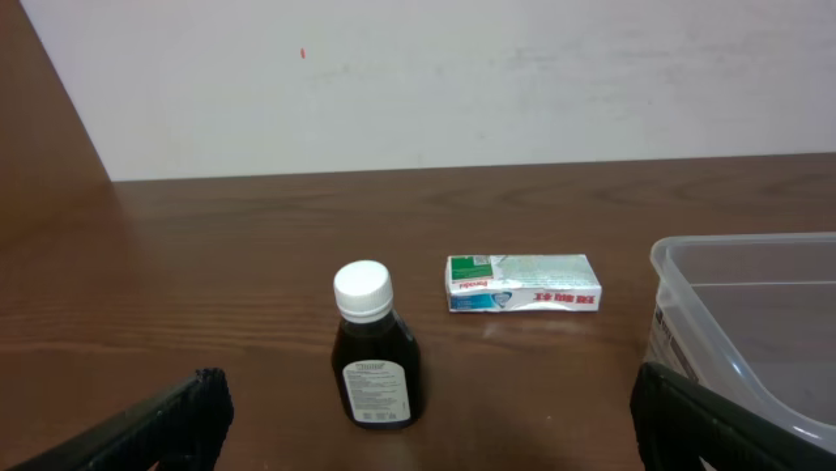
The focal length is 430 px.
**Question:** Is the end effector positioned to the right of the box @ (x=494, y=283)?
A. Yes
B. No
**Answer:** B

**Question:** In the direction the gripper is pointing, would moving 0.09 m leave the fingertips short of the box @ (x=494, y=283)?
A. Yes
B. No
**Answer:** A

**Question:** Is the bottle too far for the gripper's fingertips, given they can travel 0.3 m at most?
A. Yes
B. No
**Answer:** B

**Question:** Should the box @ (x=494, y=283) go down or up in the frame in order to reach the bottle?
A. down
B. up
**Answer:** A

